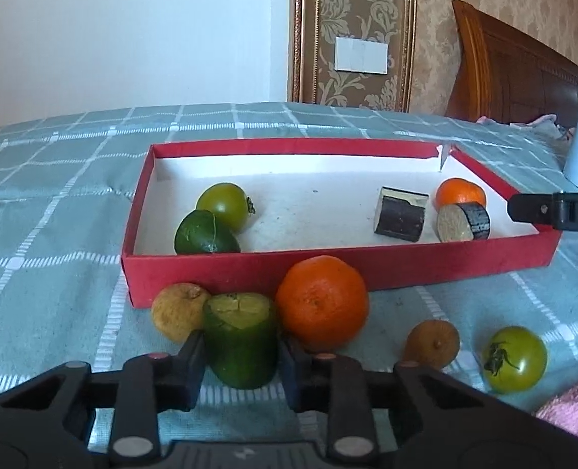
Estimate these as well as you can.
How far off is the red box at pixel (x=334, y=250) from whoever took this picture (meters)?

0.187 m.

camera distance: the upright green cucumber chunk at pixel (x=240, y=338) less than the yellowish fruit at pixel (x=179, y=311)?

Yes.

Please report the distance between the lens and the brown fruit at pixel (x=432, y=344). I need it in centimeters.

15.7 cm.

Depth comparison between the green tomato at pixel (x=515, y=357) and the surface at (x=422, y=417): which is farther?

The green tomato at pixel (x=515, y=357).

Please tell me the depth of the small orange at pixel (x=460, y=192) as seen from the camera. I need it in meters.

0.286 m.

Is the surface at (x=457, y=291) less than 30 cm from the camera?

Yes.

